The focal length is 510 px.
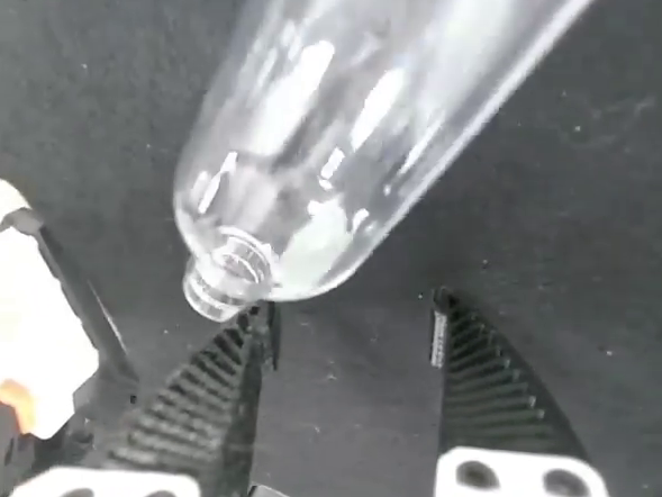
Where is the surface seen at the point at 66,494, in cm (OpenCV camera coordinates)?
(-3.8, 3.6, 7.5)

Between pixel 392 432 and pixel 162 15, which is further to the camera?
pixel 392 432

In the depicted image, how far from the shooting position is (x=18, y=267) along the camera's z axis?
0.17 m

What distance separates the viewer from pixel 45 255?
17.1 centimetres

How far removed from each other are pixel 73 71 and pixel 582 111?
4.81 inches

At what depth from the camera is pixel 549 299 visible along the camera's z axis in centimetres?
11.9

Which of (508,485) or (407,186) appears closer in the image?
(508,485)

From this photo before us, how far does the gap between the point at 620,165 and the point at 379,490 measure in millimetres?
134

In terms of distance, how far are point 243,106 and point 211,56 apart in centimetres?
1.3

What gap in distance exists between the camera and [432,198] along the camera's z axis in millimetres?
118

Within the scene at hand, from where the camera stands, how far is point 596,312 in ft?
0.38

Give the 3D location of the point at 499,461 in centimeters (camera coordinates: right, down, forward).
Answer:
(2.5, 3.2, 7.8)

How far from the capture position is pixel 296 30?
10.7 centimetres

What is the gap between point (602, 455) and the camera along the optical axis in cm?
13.7

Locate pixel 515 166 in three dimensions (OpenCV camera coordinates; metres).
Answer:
(0.039, -0.017, 0.107)

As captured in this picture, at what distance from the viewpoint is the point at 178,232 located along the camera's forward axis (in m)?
0.15

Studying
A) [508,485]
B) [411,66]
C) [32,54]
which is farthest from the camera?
[32,54]

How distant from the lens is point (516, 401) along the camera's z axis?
92mm

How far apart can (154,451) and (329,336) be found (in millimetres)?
73

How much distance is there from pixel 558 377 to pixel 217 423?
3.37 inches

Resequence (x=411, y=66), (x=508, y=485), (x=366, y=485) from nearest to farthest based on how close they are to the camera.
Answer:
(x=508, y=485)
(x=411, y=66)
(x=366, y=485)

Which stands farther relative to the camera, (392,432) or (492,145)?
(392,432)

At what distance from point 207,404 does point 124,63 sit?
0.283ft
